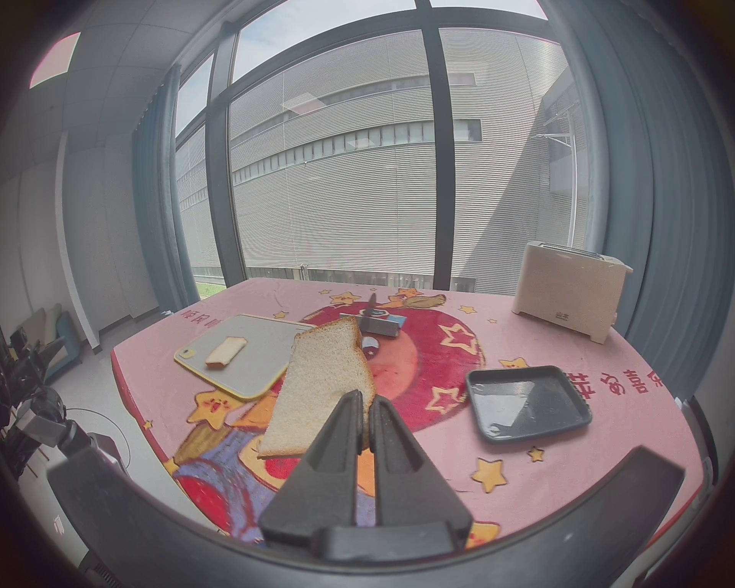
**Question:** depth from camera for the spot at (409, 275)
Round it. Spell it out.
**Answer:** one hundred centimetres

**Question:** Give me the depth of the spot at (324, 379). Round it. Spell it out.
**Answer:** ten centimetres

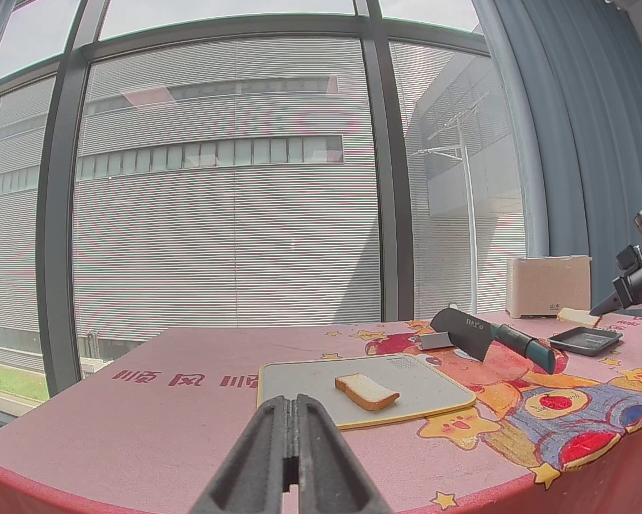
**Question:** depth from camera for the spot at (113, 390)
Round it. Spell it out.
**Answer:** six centimetres

**Question:** Give me the depth of the spot at (197, 85). Round it. Spell it out.
**Answer:** twenty-one centimetres

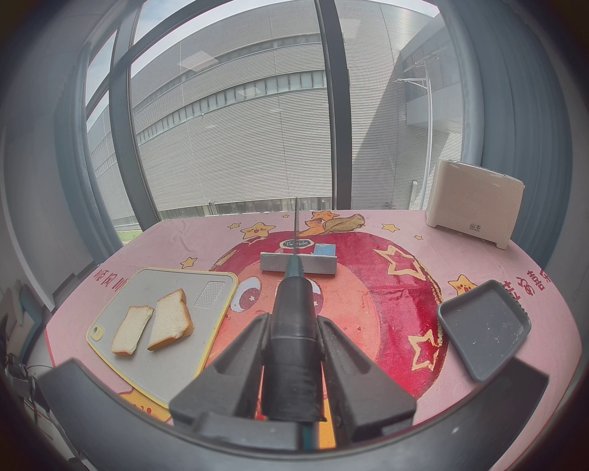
**Question:** depth from camera for the spot at (282, 152)
Round it. Spell it out.
**Answer:** seventy-eight centimetres

**Question:** Give me the depth of the spot at (244, 234). Round it. Spell it out.
**Answer:** thirty-seven centimetres

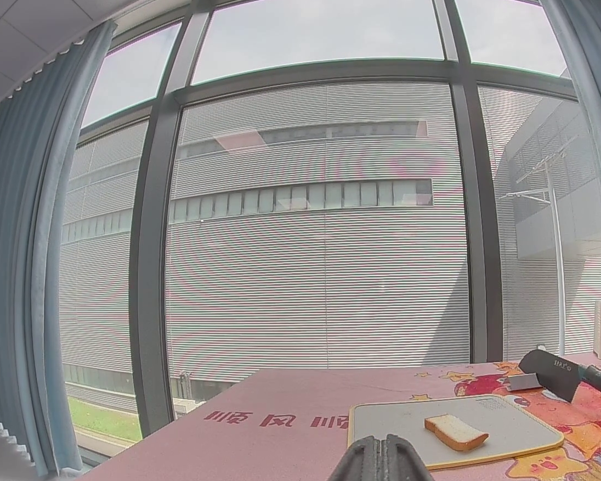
**Question:** depth from camera for the spot at (257, 442)
Round it. Spell it out.
**Answer:** six centimetres

**Question:** Give me the depth of the spot at (310, 284). Round it. Spell it out.
**Answer:** twenty-three centimetres

